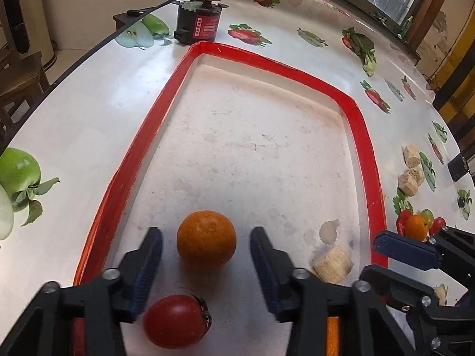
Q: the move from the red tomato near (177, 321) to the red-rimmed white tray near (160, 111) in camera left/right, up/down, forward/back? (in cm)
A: 2.1 centimetres to the left, 12.0 centimetres up, 7.1 centimetres forward
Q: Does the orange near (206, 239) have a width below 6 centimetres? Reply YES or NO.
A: YES
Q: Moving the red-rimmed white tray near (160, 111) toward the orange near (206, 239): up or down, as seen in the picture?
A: down
